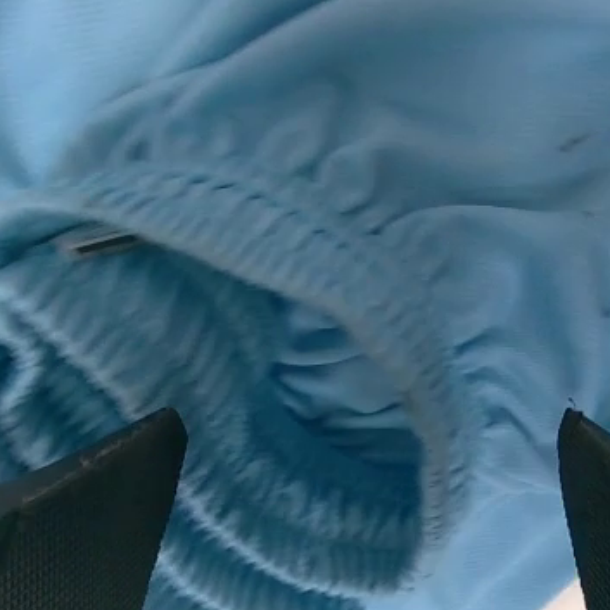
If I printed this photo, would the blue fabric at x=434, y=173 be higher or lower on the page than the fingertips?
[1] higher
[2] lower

[1] higher

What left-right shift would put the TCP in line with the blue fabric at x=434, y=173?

Right 16 millimetres

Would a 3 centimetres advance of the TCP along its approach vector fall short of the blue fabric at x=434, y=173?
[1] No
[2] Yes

[2] Yes

